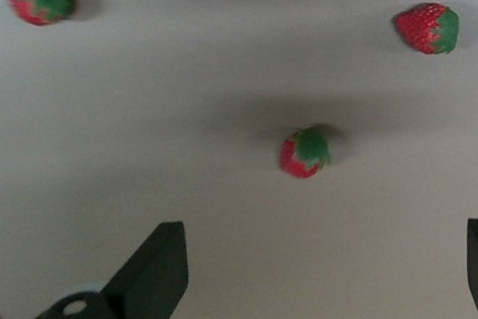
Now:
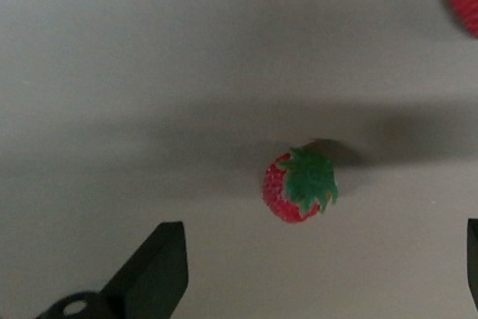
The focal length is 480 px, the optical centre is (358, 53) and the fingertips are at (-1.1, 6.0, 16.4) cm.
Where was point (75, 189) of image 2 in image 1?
[147, 166]
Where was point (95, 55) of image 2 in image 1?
[165, 70]
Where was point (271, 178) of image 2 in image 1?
[286, 147]
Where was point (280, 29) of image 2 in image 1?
[288, 48]
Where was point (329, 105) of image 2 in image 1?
[323, 98]
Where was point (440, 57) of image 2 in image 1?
[393, 62]
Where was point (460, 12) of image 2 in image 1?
[403, 33]
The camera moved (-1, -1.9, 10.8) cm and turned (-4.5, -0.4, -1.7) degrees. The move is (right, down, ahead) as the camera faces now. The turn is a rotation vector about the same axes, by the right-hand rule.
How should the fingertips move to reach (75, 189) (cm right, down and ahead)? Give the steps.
Match in image 1: (147, 166)
Lens distortion: small
With the camera's turn undone = (147, 166) rotated by (4.5, 0.4, 1.7) degrees = (151, 120)
Parallax in x = 151 - 75 = 76 px
Pixels from centre = 151 - 358 = -207 px
Depth = (focal length · move right - pixels from centre · move ahead) / parallax = (480 · (-1) - (-207) · 10.8) / 76 = (-480 - (-2235.6)) / 76 = 1755.6 / 76 = 23.1 cm
Right of the camera ≈ -13.8 cm
Down from the camera ≈ 6.7 cm
From the fingertips = (right, down, depth) - fingertips = (-13.8, 6.7, 23.1) - (-1.1, 6.0, 16.4) = (-12.7, 0.7, 6.7) cm
Between the fingers? no
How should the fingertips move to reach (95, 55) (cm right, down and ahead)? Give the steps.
Match in image 1: (165, 70)
Lens distortion: small
With the camera's turn undone = (165, 70) rotated by (4.5, 0.4, 1.7) degrees = (169, 27)
Parallax in x = 169 - 95 = 74 px
Pixels from centre = 169 - 358 = -189 px
Depth = (focal length · move right - pixels from centre · move ahead) / parallax = (480 · (-1) - (-189) · 10.8) / 74 = (-480 - (-2041.2)) / 74 = 1561.2 / 74 = 21.1 cm
Right of the camera = (x - centre x) · depth / focal length = (95 - 358) · 21.1 / 480 = -11.6 cm
Down from the camera = (y - centre y) · depth / focal length = (55 - 53) · 21.1 / 480 = 0.1 cm
From the fingertips = (right, down, depth) - fingertips = (-11.6, 0.1, 21.1) - (-1.1, 6.0, 16.4) = (-10.5, -5.9, 4.7) cm
Between the fingers? no
